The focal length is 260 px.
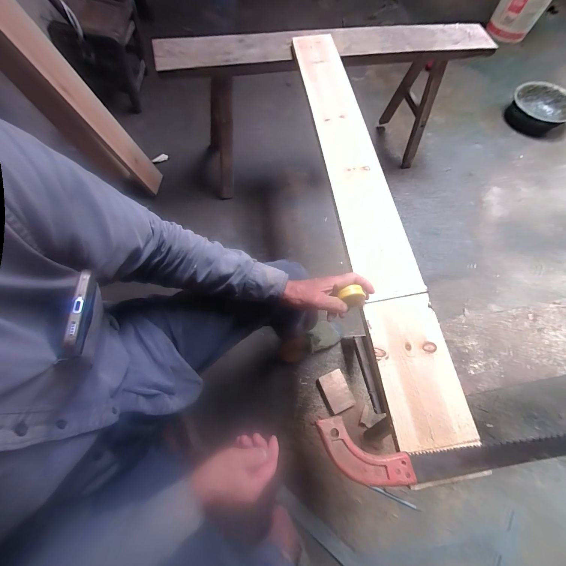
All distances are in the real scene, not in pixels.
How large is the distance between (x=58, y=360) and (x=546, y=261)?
161.7cm

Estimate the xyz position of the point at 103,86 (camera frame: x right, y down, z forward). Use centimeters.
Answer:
(-87.9, -96.0, 126.0)

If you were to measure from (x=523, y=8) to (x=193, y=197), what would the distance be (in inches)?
96.04

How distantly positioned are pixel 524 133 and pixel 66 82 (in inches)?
85.66

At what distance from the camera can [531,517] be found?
72.9 cm

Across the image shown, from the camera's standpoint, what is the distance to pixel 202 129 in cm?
141.2

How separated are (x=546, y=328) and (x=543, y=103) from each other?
1.808 meters

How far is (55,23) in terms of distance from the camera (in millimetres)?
1012

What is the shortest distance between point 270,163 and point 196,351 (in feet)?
3.516

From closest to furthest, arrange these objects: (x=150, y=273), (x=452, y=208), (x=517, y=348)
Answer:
(x=150, y=273), (x=517, y=348), (x=452, y=208)

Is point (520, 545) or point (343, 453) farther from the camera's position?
point (520, 545)

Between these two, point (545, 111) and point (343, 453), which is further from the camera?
point (545, 111)

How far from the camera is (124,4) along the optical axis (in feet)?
3.882

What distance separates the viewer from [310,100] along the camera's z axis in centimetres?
70.1

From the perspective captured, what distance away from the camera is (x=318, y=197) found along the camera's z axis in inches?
48.11

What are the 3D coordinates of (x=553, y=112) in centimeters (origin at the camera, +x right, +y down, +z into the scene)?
(154.5, -97.5, 147.0)

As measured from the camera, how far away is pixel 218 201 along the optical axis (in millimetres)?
1154

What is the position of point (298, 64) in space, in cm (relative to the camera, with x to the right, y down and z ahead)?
(4.7, -65.3, 77.1)

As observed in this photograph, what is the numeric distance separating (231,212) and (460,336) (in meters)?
0.953

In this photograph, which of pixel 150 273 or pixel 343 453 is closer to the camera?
pixel 343 453

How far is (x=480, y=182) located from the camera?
131.5cm

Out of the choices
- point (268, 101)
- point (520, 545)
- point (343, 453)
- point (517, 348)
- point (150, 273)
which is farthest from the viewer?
point (268, 101)

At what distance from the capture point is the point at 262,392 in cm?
91.3
